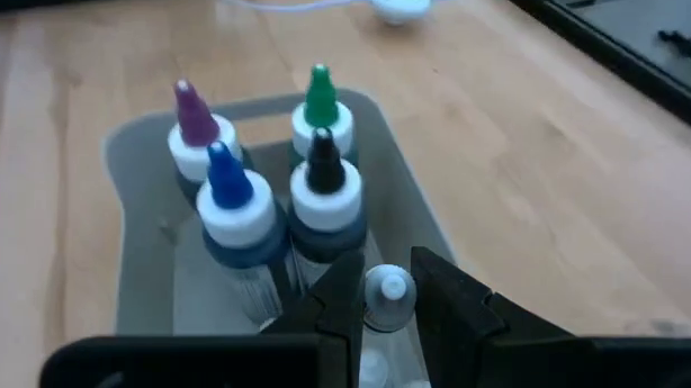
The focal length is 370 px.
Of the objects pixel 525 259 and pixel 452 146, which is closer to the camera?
pixel 525 259

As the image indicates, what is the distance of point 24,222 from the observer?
241 millimetres

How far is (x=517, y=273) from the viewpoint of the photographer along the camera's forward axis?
0.225 m

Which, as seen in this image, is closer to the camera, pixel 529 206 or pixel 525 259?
pixel 525 259

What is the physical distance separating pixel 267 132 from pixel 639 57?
0.362 m

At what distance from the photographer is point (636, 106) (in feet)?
1.082

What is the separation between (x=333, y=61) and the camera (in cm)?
36.0

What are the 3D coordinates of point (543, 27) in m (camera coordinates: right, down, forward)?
(0.225, -0.190, 0.412)

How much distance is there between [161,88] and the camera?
0.328 meters

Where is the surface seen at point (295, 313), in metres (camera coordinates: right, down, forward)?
(-0.009, 0.022, 0.066)

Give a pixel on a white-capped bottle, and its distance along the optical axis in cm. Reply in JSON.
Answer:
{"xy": [386, 289], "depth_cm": 8.9}

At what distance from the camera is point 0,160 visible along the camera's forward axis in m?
0.273

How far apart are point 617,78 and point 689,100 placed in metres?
0.061

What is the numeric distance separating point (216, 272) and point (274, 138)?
0.117 meters

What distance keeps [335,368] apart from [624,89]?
1.372 ft

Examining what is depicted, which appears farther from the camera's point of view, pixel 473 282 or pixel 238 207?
pixel 238 207

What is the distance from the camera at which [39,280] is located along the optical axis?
0.216 meters

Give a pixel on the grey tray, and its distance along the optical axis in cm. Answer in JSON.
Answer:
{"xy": [142, 219], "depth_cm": 19.6}

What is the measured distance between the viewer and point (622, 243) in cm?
24.0
